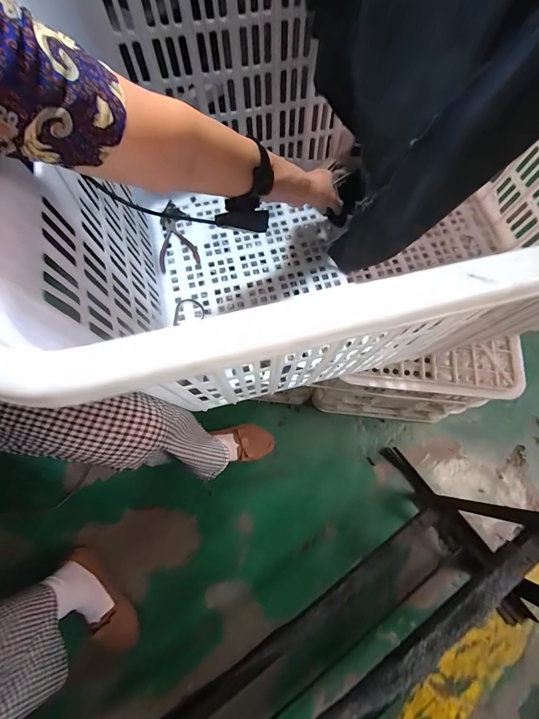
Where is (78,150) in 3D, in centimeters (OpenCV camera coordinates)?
(-14.2, -15.5, 24.3)

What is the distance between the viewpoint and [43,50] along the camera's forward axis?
0.650 ft

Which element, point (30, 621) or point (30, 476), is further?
point (30, 476)

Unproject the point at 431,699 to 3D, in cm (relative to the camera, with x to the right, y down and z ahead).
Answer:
(34.1, 71.5, 68.1)

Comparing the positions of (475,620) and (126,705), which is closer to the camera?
(475,620)

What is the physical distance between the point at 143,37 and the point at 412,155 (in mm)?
423

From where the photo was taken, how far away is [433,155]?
357 mm

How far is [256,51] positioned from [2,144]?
0.477 m

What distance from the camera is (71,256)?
0.329m

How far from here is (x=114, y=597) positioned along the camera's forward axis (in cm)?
71.3

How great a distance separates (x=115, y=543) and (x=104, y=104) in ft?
2.758

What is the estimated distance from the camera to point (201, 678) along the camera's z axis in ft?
2.364

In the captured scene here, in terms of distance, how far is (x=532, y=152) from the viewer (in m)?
0.569

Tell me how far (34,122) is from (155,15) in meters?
0.409

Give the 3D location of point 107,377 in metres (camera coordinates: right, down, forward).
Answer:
(-0.085, 0.010, 0.172)

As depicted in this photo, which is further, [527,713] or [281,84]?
[527,713]

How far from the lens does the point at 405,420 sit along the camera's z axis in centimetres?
84.1

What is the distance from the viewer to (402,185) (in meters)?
0.419

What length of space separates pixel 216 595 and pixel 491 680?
1.980 feet

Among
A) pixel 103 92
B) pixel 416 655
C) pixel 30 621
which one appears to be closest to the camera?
pixel 103 92

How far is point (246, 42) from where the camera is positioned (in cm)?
49.3

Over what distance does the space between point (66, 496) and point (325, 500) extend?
0.600 meters

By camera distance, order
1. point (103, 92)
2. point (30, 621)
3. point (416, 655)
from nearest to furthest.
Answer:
point (103, 92)
point (416, 655)
point (30, 621)
